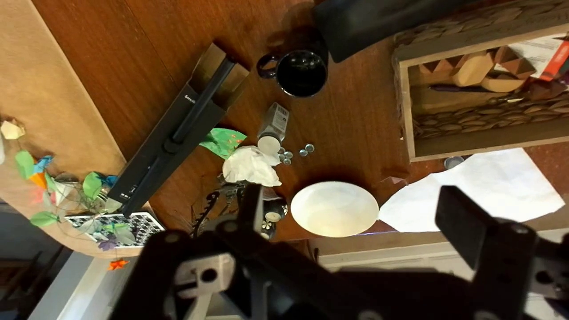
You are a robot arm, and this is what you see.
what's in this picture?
a gripper's view of a wooden table scattered with a mug, a white oval dish, a woven tray, a long black box and other odds and ends.
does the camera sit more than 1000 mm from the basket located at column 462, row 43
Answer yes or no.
No.
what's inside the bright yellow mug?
the mug is black, not yellow, and it looks empty
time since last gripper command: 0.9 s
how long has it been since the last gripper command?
0.9 s
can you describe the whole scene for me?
it's a cluttered brown wooden tabletop seen from above, with dark gripper parts along the bottom edge. a dark mug, a pale oval dish, a white sheet and a wood and woven tray of bits sit on it. on the left there's a long black box, a tan surface and some colorful leaf-like decorations.
